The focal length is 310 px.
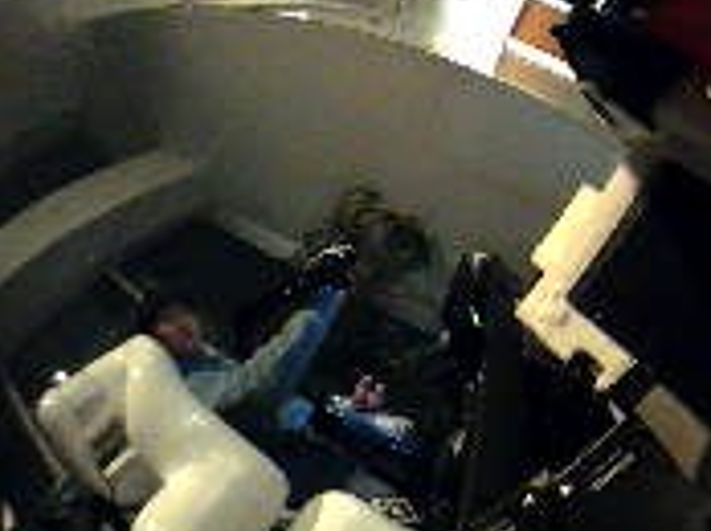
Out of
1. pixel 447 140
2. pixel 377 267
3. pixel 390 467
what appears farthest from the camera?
pixel 377 267

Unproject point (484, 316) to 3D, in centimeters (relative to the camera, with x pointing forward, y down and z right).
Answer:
(73.0, 13.0, 32.0)

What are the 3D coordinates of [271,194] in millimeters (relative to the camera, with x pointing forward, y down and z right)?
(2658, -596, -720)

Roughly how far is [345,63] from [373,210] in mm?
979

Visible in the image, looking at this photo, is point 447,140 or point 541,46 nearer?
point 447,140

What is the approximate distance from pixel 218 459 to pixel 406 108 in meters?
1.876

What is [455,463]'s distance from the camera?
0.476 meters

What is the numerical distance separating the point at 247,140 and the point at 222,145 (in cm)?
33.3

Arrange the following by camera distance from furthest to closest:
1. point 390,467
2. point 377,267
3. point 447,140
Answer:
point 377,267 > point 447,140 > point 390,467

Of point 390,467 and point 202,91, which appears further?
point 202,91

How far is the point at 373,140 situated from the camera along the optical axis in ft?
6.363

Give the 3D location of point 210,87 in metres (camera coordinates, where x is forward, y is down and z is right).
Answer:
(2.379, -1.452, -1.290)

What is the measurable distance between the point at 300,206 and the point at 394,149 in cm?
98.6

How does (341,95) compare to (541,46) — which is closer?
(341,95)

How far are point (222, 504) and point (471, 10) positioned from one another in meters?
4.787

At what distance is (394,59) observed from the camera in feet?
5.212

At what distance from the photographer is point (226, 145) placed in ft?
8.606

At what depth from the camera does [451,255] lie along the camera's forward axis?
2.113 meters

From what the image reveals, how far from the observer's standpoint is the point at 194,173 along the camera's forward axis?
299.3cm

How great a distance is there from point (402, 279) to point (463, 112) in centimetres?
130.2

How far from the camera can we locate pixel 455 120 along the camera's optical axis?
5.258 ft

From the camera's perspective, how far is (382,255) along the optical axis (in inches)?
92.33

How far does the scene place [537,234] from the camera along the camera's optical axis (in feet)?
5.572
